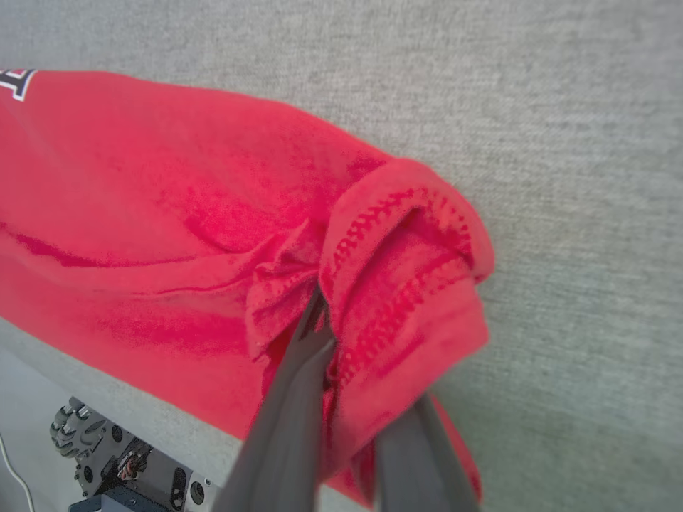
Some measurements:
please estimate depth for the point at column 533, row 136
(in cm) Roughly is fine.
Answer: Somewhere near 9 centimeters.
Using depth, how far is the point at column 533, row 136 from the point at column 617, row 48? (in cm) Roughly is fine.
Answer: Roughly 3 centimeters.
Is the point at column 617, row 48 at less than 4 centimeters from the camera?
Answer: no
